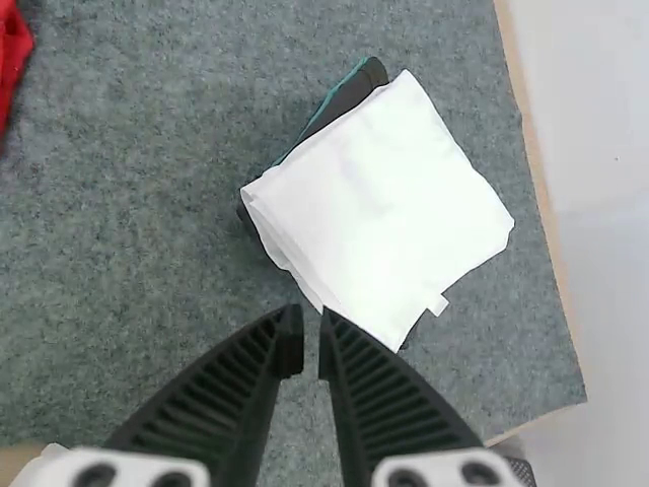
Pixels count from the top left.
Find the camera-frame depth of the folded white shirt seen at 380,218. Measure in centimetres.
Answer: I'd estimate 30.9 centimetres.
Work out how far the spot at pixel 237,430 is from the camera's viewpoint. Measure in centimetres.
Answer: It's about 8.5 centimetres away.
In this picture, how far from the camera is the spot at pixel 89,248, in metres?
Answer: Its depth is about 0.265 metres.
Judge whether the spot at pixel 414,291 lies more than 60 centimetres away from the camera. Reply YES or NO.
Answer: NO
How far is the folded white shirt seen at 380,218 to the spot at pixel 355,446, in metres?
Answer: 0.234 metres
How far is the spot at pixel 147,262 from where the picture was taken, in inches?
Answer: 11.0 inches from the camera.
